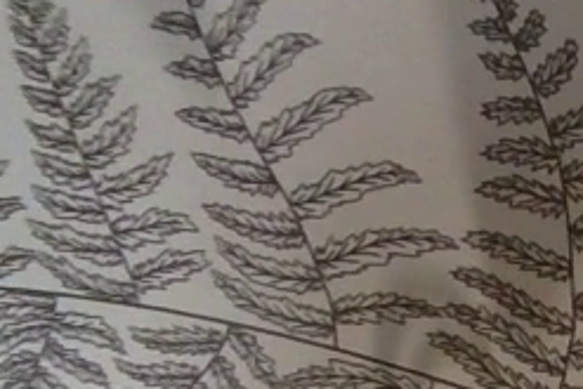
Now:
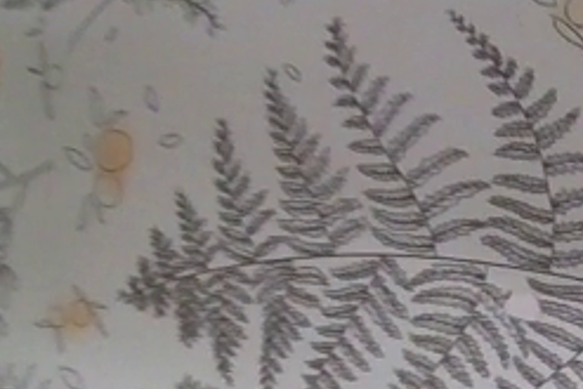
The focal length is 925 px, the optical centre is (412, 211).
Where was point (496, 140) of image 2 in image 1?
[483, 165]
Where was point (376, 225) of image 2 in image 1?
[224, 269]
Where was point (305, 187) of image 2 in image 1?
[85, 172]
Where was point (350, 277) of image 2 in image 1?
[168, 348]
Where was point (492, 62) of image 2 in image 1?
[494, 10]
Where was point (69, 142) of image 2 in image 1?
out of view
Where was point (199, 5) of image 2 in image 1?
out of view
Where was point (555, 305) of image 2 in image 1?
out of view
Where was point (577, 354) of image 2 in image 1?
out of view
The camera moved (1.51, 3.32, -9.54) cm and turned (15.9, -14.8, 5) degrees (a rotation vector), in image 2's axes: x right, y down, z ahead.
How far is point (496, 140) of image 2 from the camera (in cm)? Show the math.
In image 1: (483, 165)
Lens distortion: small
Without the rotation = (483, 165) rotated by (-15.9, 14.8, -5) degrees = (747, 414)
Parallax in y = 414 - 140 = 274 px
Pixels from centre = 414 - 211 = 203 px
Depth = (focal length × move down - pixels from centre × move ahead) / parallax = (925 × 3.32 - 203 × (-9.54)) / 274 = (3071 - (-1936.62)) / 274 = 5007.62 / 274 = 18.3 cm
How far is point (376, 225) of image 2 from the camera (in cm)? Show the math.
In image 1: (224, 269)
Lens distortion: small
Without the rotation = (224, 269) rotated by (-15.9, 14.8, -5) degrees = (481, 542)
Parallax in y = 542 - 225 = 317 px
Pixels from centre = 542 - 211 = 331 px
Depth = (focal length × move down - pixels from centre × move ahead) / parallax = (925 × 3.32 - 331 × (-9.54)) / 317 = (3071 - (-3157.74)) / 317 = 6228.74 / 317 = 19.6 cm
